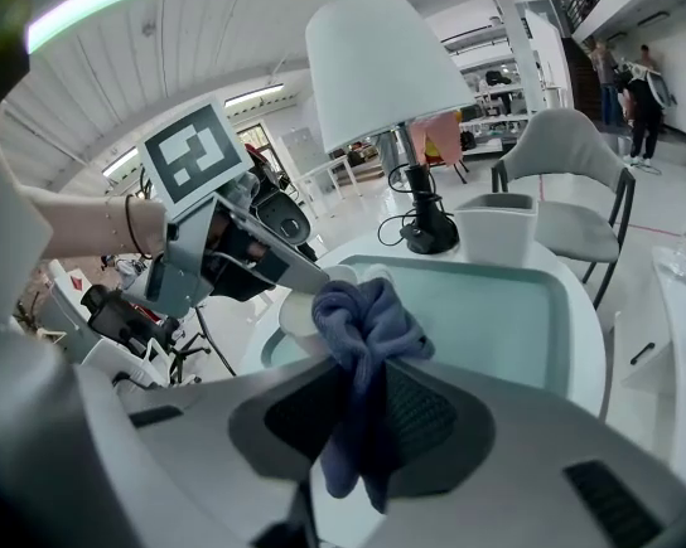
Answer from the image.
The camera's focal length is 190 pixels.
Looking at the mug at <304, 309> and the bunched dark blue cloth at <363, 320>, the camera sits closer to the bunched dark blue cloth.
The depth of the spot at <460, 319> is 18.4 centimeters.
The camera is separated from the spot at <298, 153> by 377.8 centimeters.
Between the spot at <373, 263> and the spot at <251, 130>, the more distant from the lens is the spot at <251, 130>.
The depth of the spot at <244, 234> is 13.4 centimeters.
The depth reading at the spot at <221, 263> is 14.5 centimeters.
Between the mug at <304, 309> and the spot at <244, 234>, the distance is 7.8 centimeters.
